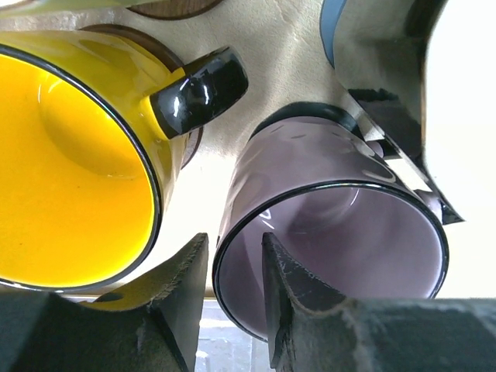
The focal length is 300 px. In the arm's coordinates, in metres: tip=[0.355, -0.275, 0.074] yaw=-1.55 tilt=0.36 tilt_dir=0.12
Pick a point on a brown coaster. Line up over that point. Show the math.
Brown coaster: pixel (167, 11)
Spot straight below the gripper: (235, 239)
Offset right in the image ≈ -0.034 m
Offset up in the image ≈ 0.100 m
Image right, in the arm's axes = (cos(yaw), sin(yaw)) = (cos(-1.55), sin(-1.55)) = (0.021, -1.000)
Image up, in the arm's axes = (-sin(yaw), cos(yaw)) = (1.000, 0.021)
Move = offset right × image right + offset up × image up = -0.034 × (0.021, -1.000) + 0.100 × (1.000, 0.021) = (0.099, 0.036) m
New position = tip + move = (0.355, -0.275) + (0.099, 0.036) = (0.454, -0.239) m
Length of the move = √(0.099² + 0.036²) = 0.105 m
Already lined up (within 0.02 m)? 0.105 ≥ 0.02, so no
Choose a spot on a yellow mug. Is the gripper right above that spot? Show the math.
Yellow mug: pixel (97, 115)
Spot straight below the gripper: (235, 239)
Offset right in the image ≈ -0.078 m
Offset up in the image ≈ 0.050 m
Image right, in the arm's axes = (cos(yaw), sin(yaw)) = (cos(-1.55), sin(-1.55)) = (0.021, -1.000)
Image up, in the arm's axes = (-sin(yaw), cos(yaw)) = (1.000, 0.021)
Move = offset right × image right + offset up × image up = -0.078 × (0.021, -1.000) + 0.050 × (1.000, 0.021) = (0.048, 0.079) m
New position = tip + move = (0.355, -0.275) + (0.048, 0.079) = (0.403, -0.196) m
Length of the move = √(0.048² + 0.079²) = 0.092 m
Lined up (within 0.02 m)? 0.092 ≥ 0.02, so no
